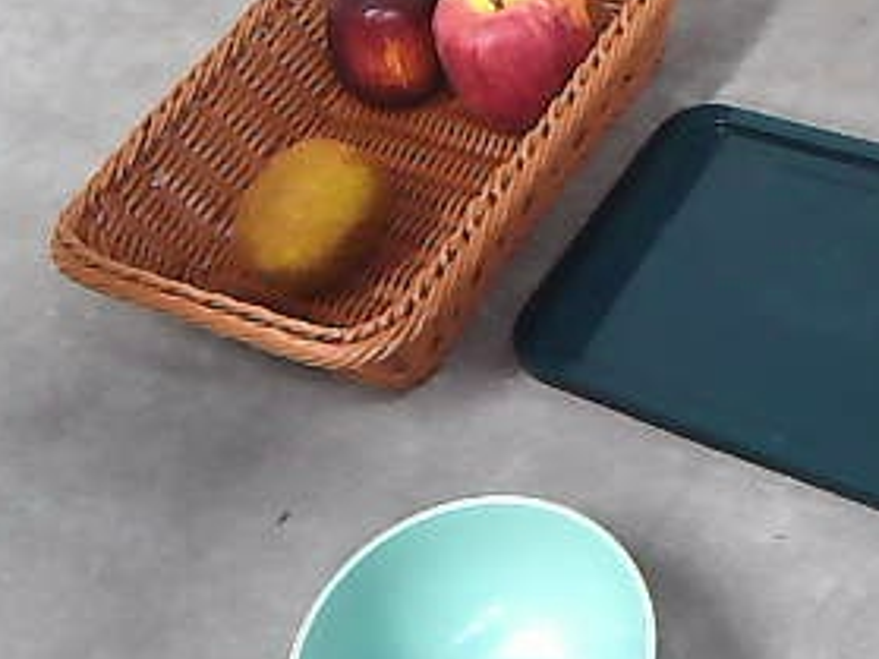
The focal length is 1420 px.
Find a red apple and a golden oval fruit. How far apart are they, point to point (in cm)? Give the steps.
Red apple: pixel (508, 33), depth ≈ 60.6 cm
Golden oval fruit: pixel (316, 209), depth ≈ 60.8 cm
Offset in the image plane ≈ 11.1 cm
Depth offset = 60.8 - 60.6 = 0.2 cm
Distance = sqrt(offset in the image plane^2 + depth offset^2) = sqrt(11.1^2 + 0.2^2) = 11.1 cm
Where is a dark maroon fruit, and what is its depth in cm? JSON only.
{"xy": [382, 26], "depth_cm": 64.6}
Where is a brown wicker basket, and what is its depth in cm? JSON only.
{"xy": [190, 143], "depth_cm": 64.2}
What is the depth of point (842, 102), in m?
0.636
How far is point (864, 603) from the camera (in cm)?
48.4
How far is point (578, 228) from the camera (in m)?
0.626
